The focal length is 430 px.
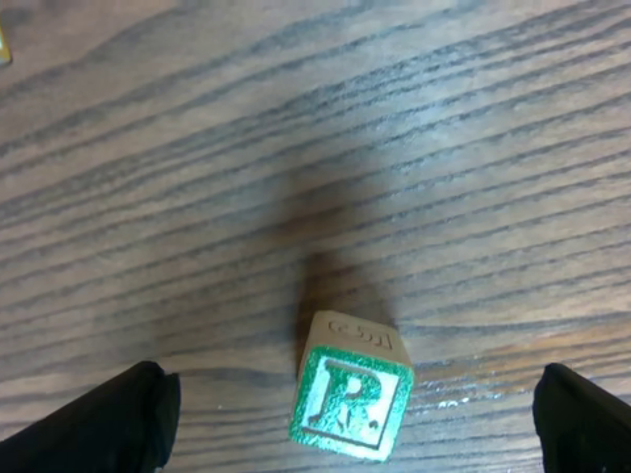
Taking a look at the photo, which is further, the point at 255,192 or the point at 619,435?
the point at 255,192

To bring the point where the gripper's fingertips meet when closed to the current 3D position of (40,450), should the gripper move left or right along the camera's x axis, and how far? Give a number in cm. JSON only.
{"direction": "left", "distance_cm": 4.3}

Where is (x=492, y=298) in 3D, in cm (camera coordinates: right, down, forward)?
(6.0, 2.1, 14.0)

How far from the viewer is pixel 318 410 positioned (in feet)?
0.384

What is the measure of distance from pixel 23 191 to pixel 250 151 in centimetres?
7.6

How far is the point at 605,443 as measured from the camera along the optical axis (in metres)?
0.068

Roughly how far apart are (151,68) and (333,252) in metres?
0.082

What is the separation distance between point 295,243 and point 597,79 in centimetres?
11.0

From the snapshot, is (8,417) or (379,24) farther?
(8,417)

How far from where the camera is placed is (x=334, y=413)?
0.117m

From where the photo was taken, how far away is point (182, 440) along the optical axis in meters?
0.154

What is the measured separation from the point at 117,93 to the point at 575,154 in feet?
0.484

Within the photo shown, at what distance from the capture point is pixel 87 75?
0.138 metres

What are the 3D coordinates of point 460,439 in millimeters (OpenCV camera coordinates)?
(52, 72, 148)

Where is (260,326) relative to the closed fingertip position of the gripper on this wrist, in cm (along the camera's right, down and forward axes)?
(-2.3, -0.3, 5.1)

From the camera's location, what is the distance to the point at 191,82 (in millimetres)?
137

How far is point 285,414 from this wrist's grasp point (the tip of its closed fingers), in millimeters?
64

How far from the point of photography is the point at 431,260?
0.459 feet

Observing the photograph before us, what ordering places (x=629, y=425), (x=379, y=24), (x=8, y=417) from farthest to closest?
1. (x=8, y=417)
2. (x=379, y=24)
3. (x=629, y=425)

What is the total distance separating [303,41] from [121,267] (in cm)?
9.4

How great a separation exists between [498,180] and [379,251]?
4.5cm

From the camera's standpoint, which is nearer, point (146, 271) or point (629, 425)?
point (629, 425)

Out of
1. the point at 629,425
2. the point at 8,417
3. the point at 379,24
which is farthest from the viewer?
the point at 8,417

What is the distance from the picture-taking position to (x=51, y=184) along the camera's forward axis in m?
0.144

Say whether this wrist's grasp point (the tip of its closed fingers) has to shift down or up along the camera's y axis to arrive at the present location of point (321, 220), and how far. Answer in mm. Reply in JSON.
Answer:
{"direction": "up", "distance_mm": 39}

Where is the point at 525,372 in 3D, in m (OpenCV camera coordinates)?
(0.073, 0.047, 0.143)

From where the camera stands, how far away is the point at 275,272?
0.470 feet
